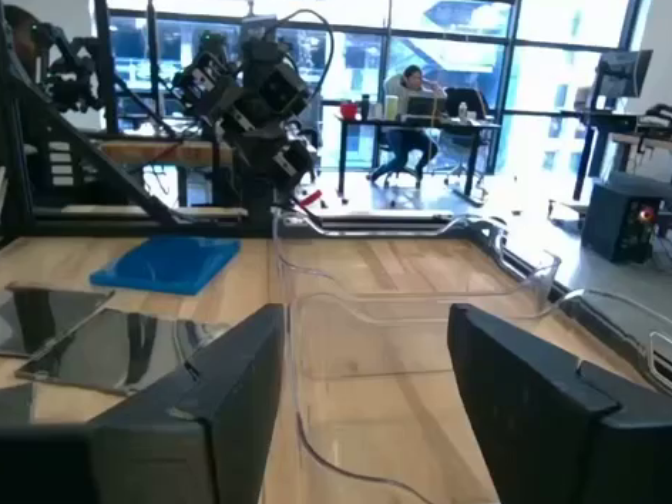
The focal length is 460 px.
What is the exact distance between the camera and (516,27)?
11.587ft

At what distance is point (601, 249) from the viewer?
9.582ft

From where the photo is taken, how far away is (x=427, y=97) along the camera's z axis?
11.281 feet

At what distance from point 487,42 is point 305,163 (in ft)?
11.60

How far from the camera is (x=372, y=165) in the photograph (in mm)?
3641

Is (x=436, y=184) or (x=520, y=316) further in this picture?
(x=436, y=184)

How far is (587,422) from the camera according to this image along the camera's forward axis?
0.06 meters

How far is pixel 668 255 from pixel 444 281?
9.386 feet

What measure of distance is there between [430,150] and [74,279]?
10.848ft

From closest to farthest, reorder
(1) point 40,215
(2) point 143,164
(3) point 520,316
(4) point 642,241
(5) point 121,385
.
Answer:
(5) point 121,385
(3) point 520,316
(1) point 40,215
(2) point 143,164
(4) point 642,241

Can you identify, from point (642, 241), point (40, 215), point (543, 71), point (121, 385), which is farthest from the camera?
point (543, 71)

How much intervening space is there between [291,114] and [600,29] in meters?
4.03

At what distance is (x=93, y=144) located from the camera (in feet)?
2.22

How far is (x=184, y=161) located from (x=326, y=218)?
1045 millimetres

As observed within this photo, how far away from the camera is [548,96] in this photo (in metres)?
3.71

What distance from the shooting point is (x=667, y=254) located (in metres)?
2.80

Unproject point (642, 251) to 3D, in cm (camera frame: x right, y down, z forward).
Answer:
(189.6, -0.4, 284.3)

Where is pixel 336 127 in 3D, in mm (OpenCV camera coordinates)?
(5, -937, 3489)

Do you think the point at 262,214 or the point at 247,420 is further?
the point at 262,214

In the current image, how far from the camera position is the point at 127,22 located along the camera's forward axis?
9.432 feet

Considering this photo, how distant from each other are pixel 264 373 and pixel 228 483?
0.02 meters

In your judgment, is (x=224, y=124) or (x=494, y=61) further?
(x=494, y=61)

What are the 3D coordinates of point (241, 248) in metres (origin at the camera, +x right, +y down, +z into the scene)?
(-0.142, -0.005, 0.693)
